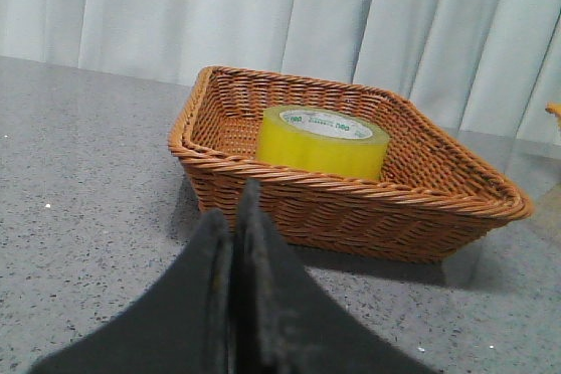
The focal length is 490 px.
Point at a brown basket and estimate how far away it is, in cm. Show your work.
Pixel: (438, 197)
Edge pixels: (169, 138), (528, 198)
Apparent size = √((528 − 169)² + (198 − 138)²) = 364 px
Actual size ≈ 23.6 cm
Distance = focal length × actual size / apparent size = 490 × 23.6 / 364 = 31.8 cm
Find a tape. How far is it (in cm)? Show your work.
Pixel: (310, 139)
Edge pixels: (259, 129), (385, 152)
Apparent size = √((385 − 259)² + (152 − 129)²) = 128 px
Actual size ≈ 10.6 cm
Distance = focal length × actual size / apparent size = 490 × 10.6 / 128 = 40.6 cm
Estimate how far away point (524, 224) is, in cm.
45.4
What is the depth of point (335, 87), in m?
0.607
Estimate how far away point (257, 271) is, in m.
0.087
